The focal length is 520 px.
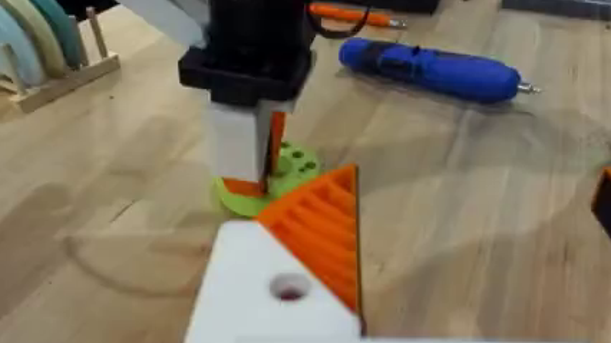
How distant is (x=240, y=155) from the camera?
1.108ft

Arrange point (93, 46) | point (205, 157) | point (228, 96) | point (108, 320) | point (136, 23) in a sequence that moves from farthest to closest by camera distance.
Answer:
point (136, 23) → point (93, 46) → point (205, 157) → point (108, 320) → point (228, 96)

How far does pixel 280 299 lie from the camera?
13.9 cm

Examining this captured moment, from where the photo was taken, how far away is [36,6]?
54.6cm

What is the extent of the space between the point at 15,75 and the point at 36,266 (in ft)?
0.811

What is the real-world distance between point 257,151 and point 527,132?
306mm

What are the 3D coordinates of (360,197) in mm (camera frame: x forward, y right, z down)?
(438, 47, 22)

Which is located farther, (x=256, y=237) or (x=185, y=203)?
(x=185, y=203)

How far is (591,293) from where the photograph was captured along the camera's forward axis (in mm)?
349

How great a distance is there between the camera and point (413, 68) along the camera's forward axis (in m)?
0.562

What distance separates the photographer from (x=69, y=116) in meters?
0.554

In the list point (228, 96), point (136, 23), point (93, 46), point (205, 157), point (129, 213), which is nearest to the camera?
point (228, 96)

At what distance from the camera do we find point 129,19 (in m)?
0.762

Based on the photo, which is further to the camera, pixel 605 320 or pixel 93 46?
pixel 93 46

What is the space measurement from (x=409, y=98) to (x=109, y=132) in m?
0.309

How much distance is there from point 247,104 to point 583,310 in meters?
0.260

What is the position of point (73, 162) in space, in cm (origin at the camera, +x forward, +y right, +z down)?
(49.0, -20.5, -0.8)

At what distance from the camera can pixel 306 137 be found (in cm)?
51.3

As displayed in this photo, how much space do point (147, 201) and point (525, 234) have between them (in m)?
0.306

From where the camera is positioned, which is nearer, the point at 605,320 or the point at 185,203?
the point at 605,320

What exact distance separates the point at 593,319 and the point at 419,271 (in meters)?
0.118

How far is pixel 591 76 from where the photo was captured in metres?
0.599

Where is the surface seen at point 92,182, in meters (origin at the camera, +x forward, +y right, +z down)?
(0.466, -0.180, 0.009)
